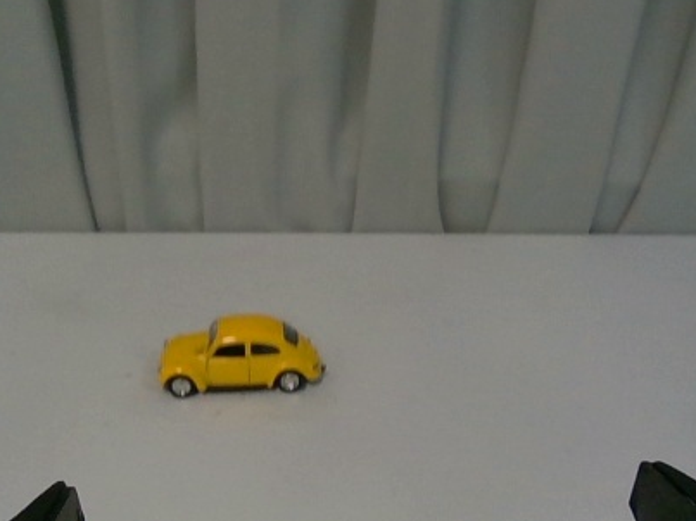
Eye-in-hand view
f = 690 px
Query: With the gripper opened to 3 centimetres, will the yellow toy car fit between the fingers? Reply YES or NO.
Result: NO
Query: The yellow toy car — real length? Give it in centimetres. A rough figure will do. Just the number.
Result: 10
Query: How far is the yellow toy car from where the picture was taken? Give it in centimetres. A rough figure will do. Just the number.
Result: 46
